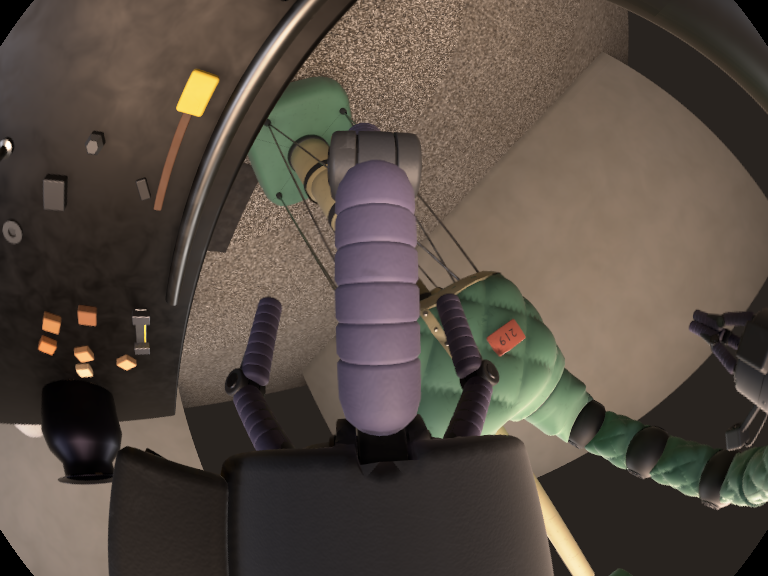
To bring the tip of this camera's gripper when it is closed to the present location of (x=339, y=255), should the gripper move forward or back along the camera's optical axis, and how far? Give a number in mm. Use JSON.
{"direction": "back", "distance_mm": 88}

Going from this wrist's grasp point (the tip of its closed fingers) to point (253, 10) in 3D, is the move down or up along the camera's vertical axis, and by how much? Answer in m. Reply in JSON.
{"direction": "up", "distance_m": 0.308}

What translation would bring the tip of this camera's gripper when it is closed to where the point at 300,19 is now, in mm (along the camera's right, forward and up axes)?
(-85, 65, 296)

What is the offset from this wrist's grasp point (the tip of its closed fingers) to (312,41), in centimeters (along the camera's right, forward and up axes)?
(-8.1, 11.3, 30.6)

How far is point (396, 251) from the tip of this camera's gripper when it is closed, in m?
0.09

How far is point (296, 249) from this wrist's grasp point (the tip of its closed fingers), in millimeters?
1658

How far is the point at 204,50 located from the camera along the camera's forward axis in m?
0.18

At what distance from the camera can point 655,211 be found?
1198mm

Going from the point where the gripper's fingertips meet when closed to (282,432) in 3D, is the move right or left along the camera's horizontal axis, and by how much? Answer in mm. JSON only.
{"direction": "left", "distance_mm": 26}

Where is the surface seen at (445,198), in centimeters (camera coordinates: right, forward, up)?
(49.0, 206.3, 71.3)

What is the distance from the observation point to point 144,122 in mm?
202

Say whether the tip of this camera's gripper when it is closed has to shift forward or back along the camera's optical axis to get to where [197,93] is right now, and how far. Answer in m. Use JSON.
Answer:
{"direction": "forward", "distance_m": 0.076}

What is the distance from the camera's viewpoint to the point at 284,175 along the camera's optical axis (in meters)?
1.00

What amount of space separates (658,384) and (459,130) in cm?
226.1

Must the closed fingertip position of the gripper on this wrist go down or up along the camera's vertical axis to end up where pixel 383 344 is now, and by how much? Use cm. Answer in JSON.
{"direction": "down", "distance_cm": 2.1}

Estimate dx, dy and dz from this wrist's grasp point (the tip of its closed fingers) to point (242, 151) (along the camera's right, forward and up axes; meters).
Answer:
(-0.195, 0.197, 0.186)

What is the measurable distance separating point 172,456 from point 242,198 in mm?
2127

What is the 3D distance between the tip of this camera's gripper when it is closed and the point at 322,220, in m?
1.56

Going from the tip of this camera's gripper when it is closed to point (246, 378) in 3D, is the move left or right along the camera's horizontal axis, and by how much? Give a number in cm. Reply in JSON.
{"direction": "left", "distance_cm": 5.0}

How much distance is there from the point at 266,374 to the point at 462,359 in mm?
91
